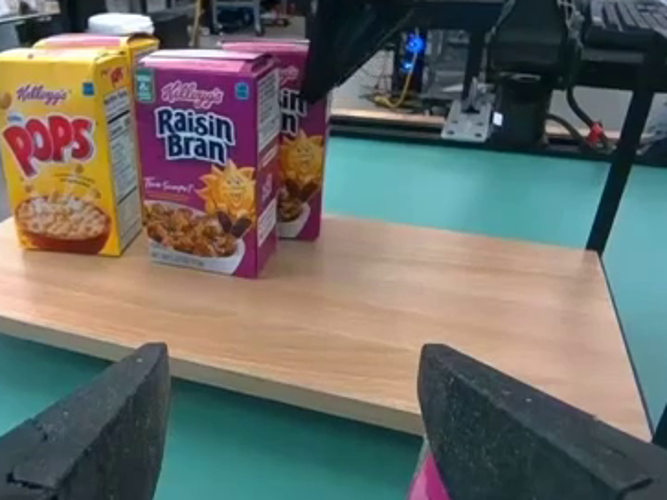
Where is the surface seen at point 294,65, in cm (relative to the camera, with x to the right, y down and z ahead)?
(-2.4, -10.8, 35.0)

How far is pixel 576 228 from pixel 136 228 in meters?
0.37

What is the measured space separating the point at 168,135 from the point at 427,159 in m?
0.42

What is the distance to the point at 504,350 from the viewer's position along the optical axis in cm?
31.1

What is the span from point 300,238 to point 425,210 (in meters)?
0.19

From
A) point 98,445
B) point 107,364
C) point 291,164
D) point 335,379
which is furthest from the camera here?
point 291,164

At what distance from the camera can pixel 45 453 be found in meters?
0.06

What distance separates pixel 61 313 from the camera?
1.015ft

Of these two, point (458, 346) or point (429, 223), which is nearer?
point (458, 346)

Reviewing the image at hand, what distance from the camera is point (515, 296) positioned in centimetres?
35.8

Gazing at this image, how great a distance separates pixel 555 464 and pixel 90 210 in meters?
0.34

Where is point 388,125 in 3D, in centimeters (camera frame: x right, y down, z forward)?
(6.7, -16.0, 79.2)

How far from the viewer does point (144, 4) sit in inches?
153.65

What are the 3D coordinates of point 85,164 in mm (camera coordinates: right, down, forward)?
(-149, -52, 340)

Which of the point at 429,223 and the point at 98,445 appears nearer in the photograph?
the point at 98,445

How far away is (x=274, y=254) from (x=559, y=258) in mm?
181

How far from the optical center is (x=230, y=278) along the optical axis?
1.163ft

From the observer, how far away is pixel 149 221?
352mm

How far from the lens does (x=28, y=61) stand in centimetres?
31.8

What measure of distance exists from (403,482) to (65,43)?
0.32m

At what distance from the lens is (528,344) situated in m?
0.32

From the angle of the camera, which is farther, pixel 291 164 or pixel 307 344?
pixel 291 164

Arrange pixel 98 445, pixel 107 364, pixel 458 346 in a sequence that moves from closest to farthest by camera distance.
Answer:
pixel 98 445 < pixel 458 346 < pixel 107 364
